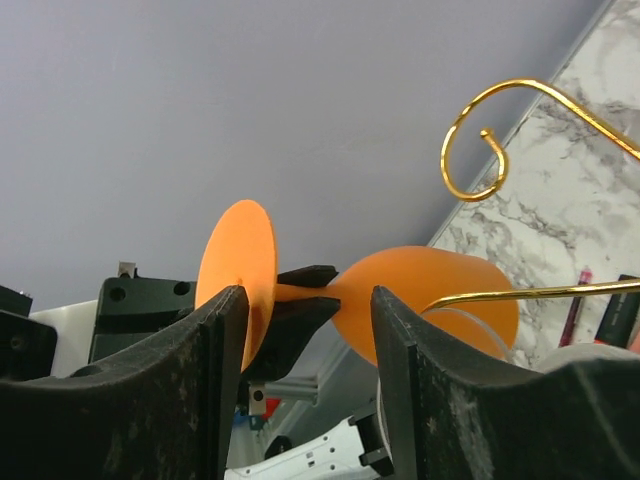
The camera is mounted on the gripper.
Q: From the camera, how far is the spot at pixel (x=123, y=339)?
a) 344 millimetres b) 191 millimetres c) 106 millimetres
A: b) 191 millimetres
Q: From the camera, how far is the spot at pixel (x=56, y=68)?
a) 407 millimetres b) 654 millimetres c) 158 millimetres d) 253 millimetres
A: a) 407 millimetres
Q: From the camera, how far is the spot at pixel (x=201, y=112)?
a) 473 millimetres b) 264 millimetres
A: a) 473 millimetres
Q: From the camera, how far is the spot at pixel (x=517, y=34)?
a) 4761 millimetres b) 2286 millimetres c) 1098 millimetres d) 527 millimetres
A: d) 527 millimetres
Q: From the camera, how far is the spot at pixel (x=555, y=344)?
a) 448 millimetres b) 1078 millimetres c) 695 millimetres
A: a) 448 millimetres
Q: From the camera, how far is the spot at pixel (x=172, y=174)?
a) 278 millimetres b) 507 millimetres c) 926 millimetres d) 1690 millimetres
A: b) 507 millimetres
